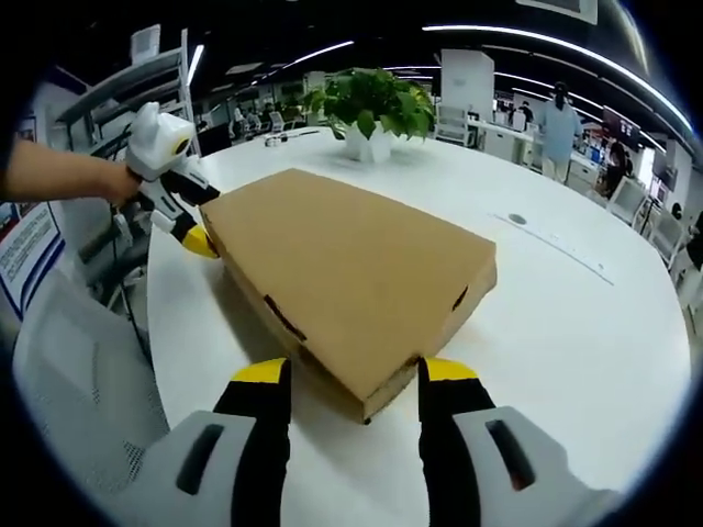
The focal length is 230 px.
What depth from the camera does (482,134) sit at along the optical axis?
101.24 inches

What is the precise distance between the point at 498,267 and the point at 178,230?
0.396 m

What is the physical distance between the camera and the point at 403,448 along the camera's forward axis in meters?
0.126

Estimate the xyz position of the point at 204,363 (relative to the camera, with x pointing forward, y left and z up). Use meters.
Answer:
(0.182, 0.150, -0.106)

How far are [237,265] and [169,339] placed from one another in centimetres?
17.1

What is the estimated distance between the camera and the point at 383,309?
115 millimetres

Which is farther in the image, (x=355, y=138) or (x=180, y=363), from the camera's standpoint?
(x=355, y=138)

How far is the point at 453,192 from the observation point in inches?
18.14

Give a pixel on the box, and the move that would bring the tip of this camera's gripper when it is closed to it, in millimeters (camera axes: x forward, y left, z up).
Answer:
(352, 264), offset (16, 12, 52)

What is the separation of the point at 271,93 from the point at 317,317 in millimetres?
7111

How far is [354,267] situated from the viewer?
0.141 m

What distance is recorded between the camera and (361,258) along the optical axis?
0.147 m

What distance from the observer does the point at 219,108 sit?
4.587m

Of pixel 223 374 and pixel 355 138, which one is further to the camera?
pixel 355 138

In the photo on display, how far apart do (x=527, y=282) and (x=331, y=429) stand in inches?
11.31

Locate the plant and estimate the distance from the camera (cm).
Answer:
(374, 104), 50.1 cm

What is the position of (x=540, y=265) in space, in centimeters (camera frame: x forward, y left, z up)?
(26.7, -28.7, -0.9)

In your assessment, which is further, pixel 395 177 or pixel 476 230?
pixel 395 177

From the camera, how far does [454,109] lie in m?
2.513
